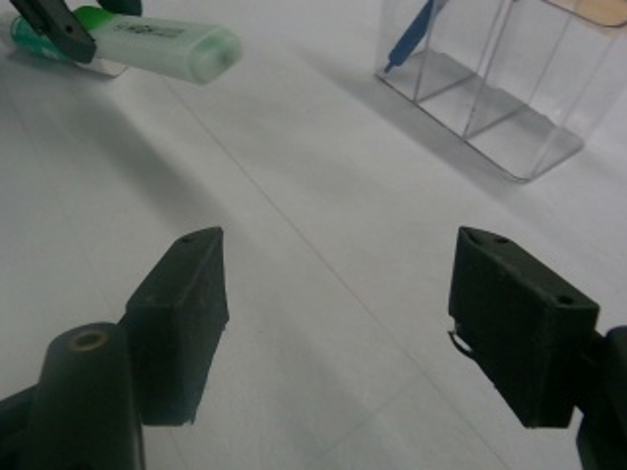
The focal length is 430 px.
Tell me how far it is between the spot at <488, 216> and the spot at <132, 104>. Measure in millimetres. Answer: About 226 mm, straight-line.
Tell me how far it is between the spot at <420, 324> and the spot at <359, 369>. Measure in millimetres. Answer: About 33 mm, straight-line.
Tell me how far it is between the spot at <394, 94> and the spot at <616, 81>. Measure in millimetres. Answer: About 118 mm, straight-line.
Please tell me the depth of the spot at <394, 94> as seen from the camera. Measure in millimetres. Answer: Close to 277 mm.
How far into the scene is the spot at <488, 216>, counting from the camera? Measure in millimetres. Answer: Around 218 mm.
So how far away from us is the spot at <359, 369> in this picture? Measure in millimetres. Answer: The spot at <359, 369> sits about 171 mm away.
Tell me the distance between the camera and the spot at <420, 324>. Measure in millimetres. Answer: It's 183 mm away.
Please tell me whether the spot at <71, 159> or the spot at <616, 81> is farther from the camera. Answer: The spot at <71, 159> is further away.
